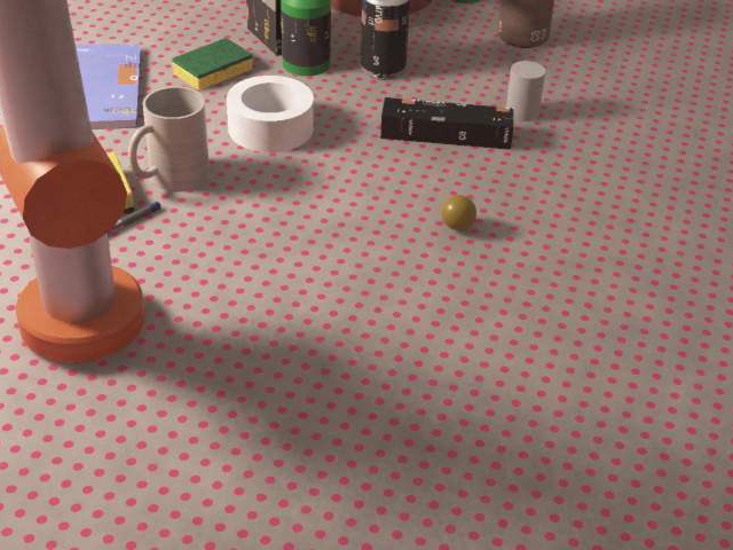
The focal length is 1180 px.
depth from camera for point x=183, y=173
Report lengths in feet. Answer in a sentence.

The photo places point x=183, y=173 at a depth of 4.8 ft.

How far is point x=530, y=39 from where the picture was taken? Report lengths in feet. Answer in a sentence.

Looking through the camera, point x=530, y=39 is about 5.8 ft away.

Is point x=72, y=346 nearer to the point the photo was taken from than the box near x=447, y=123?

Yep.

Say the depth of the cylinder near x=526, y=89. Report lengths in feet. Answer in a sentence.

The cylinder near x=526, y=89 lies at roughly 5.2 ft from the camera.

